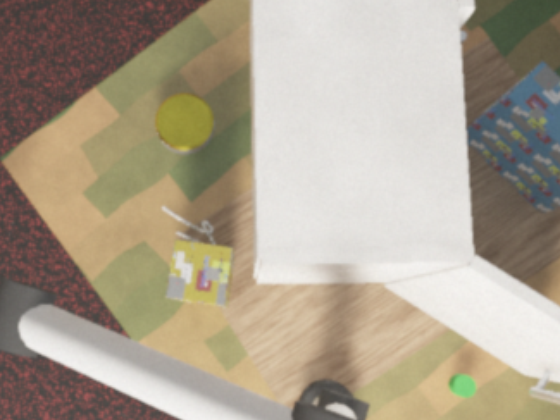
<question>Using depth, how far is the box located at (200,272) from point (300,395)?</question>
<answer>Going straight from the box located at (200,272) to point (300,395) covers 27.9 centimeters.</answer>
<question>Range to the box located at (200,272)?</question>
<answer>From where the picture was taken, the box located at (200,272) is about 97.3 centimeters away.</answer>
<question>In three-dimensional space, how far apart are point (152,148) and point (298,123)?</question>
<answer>distance from point (152,148) to point (298,123) is roughly 48.8 centimeters</answer>
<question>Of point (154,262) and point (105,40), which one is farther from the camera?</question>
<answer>Between point (154,262) and point (105,40), the one that lies farther from the camera is point (105,40).</answer>
